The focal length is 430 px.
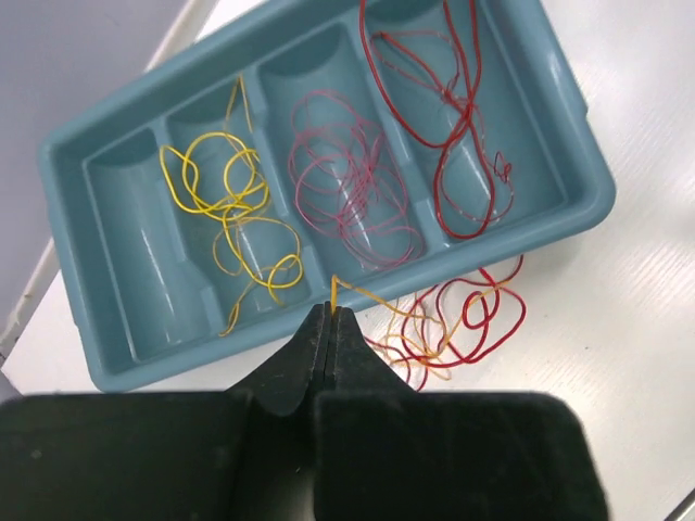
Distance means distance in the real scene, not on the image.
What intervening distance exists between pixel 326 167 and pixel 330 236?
0.078m

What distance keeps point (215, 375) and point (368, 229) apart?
0.251 metres

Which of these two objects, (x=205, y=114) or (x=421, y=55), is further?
(x=205, y=114)

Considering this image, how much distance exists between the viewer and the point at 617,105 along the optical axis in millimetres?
389

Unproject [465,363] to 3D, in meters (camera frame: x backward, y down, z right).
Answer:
(-0.421, 0.096, 0.114)

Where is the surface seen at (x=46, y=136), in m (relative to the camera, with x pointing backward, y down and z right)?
(-0.465, -0.144, -0.337)

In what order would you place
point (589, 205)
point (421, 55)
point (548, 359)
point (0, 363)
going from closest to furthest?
point (589, 205) < point (548, 359) < point (421, 55) < point (0, 363)

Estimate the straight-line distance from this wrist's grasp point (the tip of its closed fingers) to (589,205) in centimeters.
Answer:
24.9

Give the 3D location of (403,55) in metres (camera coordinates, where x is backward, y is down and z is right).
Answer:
(-0.431, -0.215, 0.054)

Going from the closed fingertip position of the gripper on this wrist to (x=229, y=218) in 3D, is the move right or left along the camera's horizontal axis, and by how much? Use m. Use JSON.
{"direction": "left", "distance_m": 0.128}

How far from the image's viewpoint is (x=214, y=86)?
0.451 meters

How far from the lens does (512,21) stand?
0.338 m

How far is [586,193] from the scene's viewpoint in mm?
313

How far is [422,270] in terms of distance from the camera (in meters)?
0.343

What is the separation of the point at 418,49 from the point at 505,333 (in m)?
0.300

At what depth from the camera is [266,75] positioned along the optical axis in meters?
0.448

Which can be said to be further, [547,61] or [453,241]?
[453,241]

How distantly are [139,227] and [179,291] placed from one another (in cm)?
9.6

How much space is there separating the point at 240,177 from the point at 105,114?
153mm

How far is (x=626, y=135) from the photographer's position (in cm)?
38.6

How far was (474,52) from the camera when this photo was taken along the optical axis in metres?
0.416

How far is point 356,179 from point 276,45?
0.511ft

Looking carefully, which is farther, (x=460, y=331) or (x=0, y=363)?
(x=0, y=363)

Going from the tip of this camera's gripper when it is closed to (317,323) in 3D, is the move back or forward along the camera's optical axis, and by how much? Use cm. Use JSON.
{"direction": "back", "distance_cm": 2.8}

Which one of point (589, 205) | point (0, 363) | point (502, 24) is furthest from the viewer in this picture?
point (0, 363)

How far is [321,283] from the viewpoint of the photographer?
40.7 cm

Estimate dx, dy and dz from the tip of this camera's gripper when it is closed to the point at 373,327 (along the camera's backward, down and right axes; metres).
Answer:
(-0.300, 0.048, 0.029)
